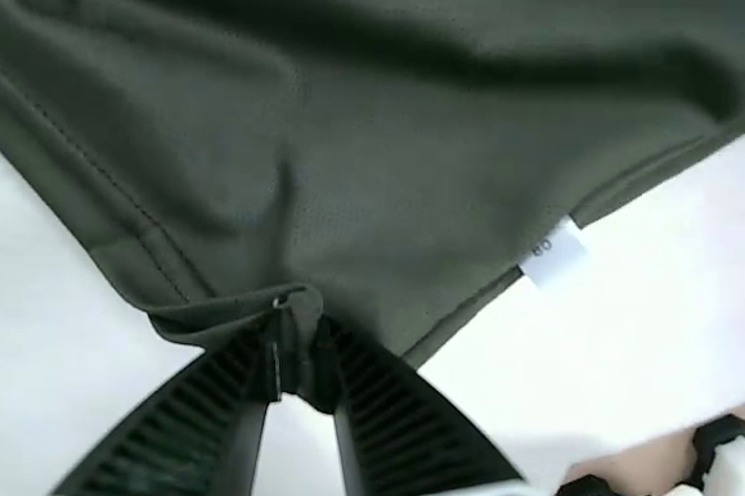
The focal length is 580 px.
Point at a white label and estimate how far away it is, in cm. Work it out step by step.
Location: (555, 256)
Edges: (531, 281), (580, 232)
Span in pixels = √((580 - 531)² + (281 - 232)²) = 69 px
Real span ≈ 2.1 cm
Depth = focal length × real span / span in pixels = 580 × 2.1 / 69 = 17.7 cm
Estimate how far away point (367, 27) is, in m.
0.144
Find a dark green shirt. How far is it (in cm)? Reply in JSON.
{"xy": [346, 131], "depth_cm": 15.6}
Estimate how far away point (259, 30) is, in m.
0.145
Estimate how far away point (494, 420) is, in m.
0.207
